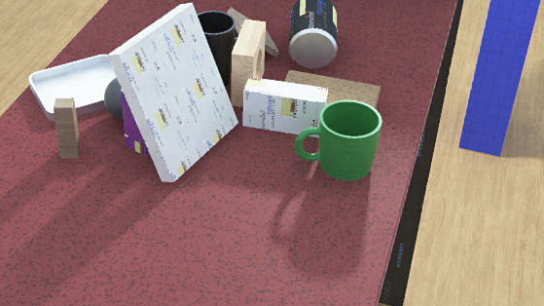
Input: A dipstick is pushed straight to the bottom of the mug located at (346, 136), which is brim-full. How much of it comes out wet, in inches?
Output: About 2.9 inches.
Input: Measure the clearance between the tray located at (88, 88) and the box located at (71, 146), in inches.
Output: About 2.4 inches.
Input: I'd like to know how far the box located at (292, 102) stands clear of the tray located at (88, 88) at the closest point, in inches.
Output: About 6.8 inches.
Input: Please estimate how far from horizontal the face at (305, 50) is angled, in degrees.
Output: About 90°.
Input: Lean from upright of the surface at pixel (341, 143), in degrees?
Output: About 2°.
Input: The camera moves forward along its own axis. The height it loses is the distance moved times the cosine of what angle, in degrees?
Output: About 50°.
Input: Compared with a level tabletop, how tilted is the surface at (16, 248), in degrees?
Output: About 0°.
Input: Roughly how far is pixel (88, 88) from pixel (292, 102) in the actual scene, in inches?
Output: About 12.5 inches.
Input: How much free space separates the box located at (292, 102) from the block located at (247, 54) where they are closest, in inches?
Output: About 0.4 inches.
